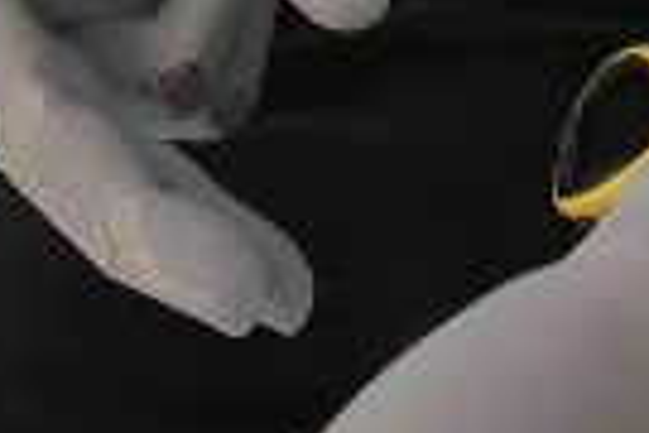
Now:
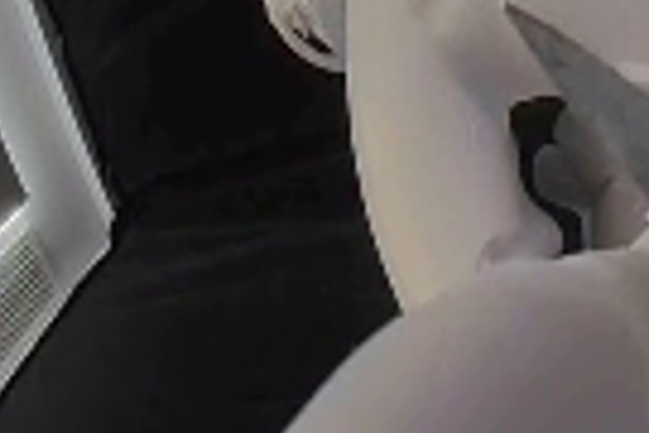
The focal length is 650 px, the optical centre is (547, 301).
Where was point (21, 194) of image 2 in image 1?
out of view
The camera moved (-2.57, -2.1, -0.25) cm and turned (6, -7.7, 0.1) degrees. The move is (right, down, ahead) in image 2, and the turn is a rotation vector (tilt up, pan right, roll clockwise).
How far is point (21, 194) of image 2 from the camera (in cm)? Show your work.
In image 1: out of view, so can't triangulate
Depth: about 121.4 cm
